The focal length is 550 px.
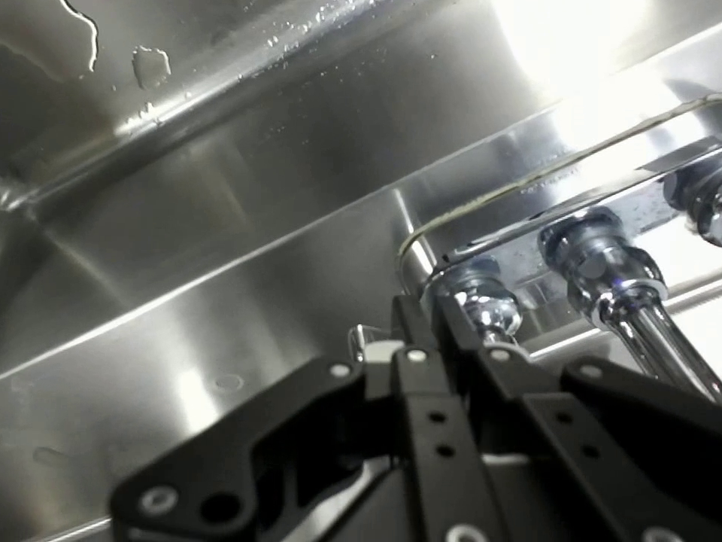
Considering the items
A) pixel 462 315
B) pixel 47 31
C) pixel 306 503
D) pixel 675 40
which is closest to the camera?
pixel 306 503

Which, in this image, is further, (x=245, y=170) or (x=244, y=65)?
(x=244, y=65)

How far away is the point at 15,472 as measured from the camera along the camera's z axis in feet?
0.944

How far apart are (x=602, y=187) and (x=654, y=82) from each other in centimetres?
3.9

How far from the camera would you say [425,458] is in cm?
8.7

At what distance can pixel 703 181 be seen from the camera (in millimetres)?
208

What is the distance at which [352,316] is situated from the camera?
24.8 cm

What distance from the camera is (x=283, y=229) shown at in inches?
8.72

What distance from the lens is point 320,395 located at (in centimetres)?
11.0

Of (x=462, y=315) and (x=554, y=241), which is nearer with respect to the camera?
(x=462, y=315)

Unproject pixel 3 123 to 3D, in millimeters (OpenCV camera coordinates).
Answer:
(-217, -89, 322)

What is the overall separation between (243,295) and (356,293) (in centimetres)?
4.9

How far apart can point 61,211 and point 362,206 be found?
22.3cm

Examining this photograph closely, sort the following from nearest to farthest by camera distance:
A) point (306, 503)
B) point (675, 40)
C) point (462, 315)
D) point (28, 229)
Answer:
point (306, 503)
point (462, 315)
point (675, 40)
point (28, 229)

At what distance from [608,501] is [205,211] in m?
0.220

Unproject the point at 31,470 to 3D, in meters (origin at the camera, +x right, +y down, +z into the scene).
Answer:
(-0.178, 0.108, 0.287)

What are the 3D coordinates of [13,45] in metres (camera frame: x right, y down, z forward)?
(-0.193, -0.126, 0.296)

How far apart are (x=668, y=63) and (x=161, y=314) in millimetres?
213

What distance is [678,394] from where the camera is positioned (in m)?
0.117

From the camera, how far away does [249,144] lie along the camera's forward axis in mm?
284

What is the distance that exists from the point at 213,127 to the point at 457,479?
28.3 cm

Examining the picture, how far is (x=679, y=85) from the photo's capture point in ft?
0.666
